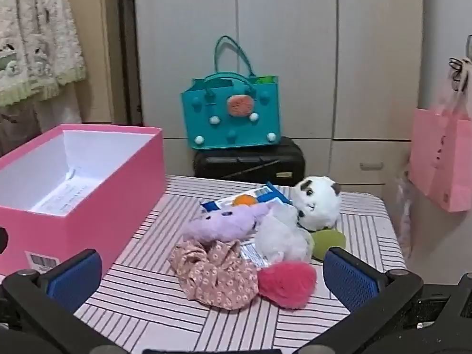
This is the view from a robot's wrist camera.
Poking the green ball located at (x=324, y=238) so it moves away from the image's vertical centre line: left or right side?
left
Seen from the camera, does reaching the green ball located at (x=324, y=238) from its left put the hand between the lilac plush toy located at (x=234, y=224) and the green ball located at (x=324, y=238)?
yes
